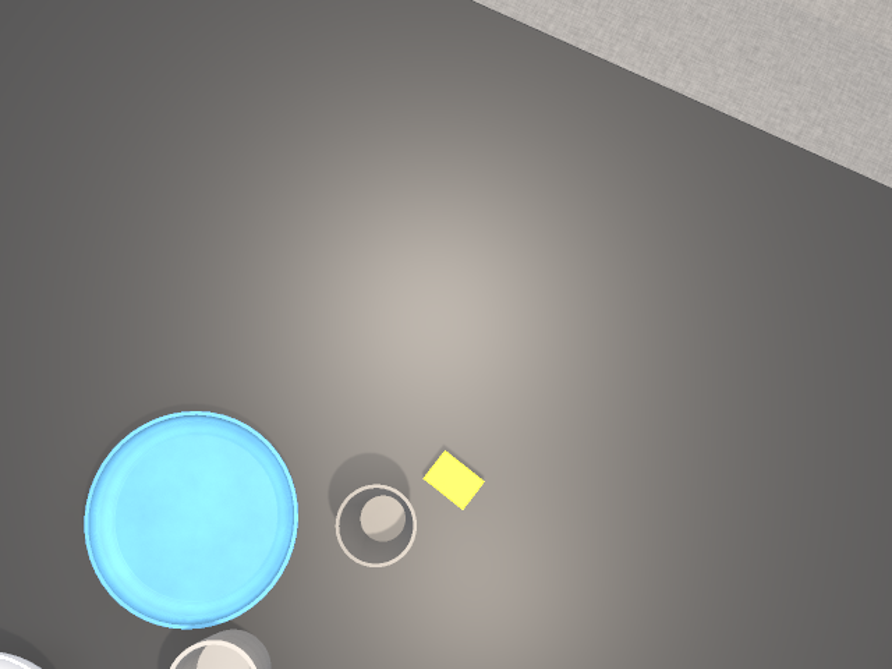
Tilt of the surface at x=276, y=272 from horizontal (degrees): 0 deg
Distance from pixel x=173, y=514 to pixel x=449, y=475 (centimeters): 26.2 centimetres
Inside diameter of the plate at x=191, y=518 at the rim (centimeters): 19.0 centimetres
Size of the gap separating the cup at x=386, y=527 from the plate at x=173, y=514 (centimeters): 5.0 centimetres
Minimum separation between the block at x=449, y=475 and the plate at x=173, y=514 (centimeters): 11.8 centimetres
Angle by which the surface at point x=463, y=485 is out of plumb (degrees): 90 deg
